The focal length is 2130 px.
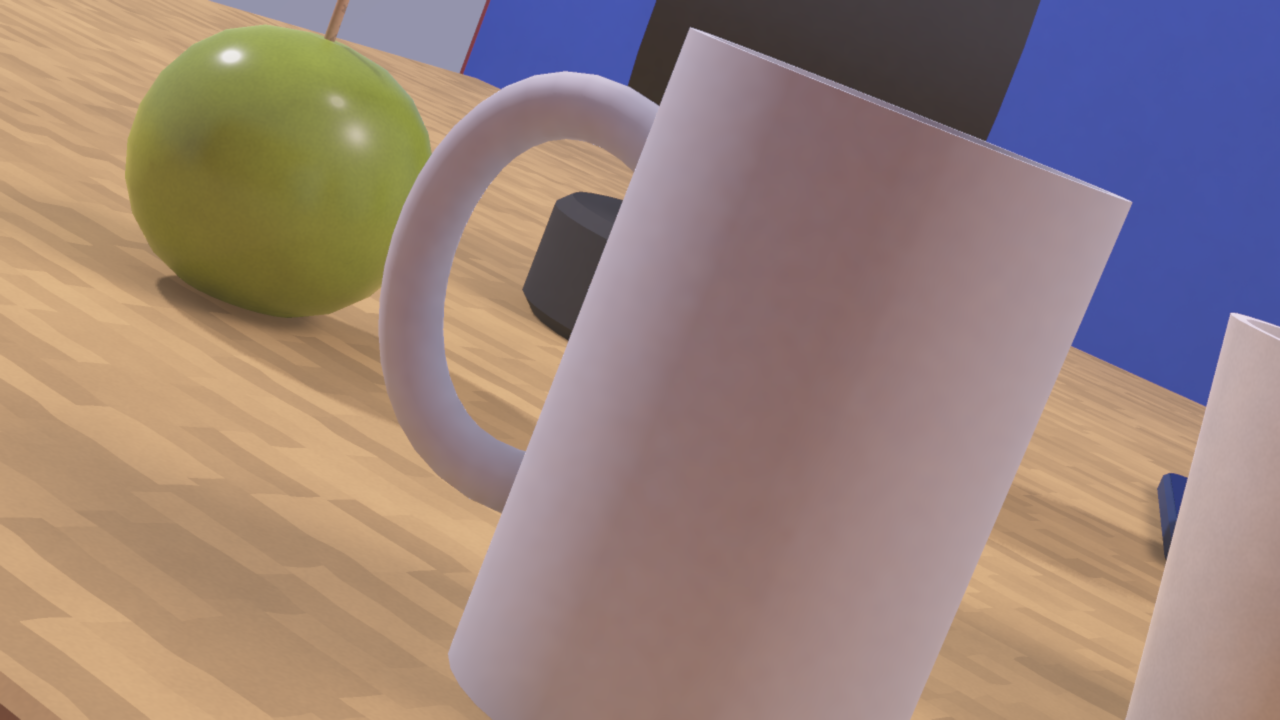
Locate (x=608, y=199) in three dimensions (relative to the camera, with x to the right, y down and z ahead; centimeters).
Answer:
(-1.0, -4.8, 64.2)

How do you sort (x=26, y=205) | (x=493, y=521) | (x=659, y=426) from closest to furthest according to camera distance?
(x=659, y=426) → (x=493, y=521) → (x=26, y=205)

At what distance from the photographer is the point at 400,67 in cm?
126.9

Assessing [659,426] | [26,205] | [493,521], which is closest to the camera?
[659,426]

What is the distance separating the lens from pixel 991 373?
0.274m

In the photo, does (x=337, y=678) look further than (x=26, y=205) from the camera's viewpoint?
No

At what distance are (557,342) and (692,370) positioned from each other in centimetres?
31.0

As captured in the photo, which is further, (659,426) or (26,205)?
(26,205)

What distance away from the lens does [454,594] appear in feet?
1.095

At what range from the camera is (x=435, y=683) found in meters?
0.293

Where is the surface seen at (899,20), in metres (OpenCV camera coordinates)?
(0.069, -0.091, 0.568)

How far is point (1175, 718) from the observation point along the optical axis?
37.8 cm

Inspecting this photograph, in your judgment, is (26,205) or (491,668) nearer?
(491,668)

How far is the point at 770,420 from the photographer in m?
0.270

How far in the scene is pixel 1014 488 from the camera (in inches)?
25.07

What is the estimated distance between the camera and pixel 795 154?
10.51 inches

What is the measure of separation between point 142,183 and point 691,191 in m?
0.209

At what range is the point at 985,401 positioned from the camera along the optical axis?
0.903 ft

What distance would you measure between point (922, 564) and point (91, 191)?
0.319 meters

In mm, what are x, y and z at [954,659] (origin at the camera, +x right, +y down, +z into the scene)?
(61, 58, 413)

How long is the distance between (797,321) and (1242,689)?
5.65 inches

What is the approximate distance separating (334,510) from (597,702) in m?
0.089

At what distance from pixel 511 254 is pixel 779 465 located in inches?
17.48
